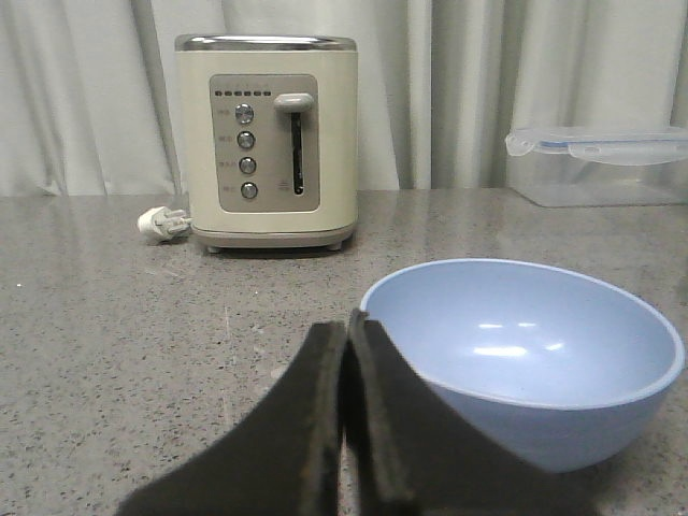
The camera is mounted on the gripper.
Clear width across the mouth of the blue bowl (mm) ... 127 millimetres
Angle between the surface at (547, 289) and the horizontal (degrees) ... 77 deg
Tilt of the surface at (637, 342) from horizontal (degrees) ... 75 deg
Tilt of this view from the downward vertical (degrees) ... 69 deg
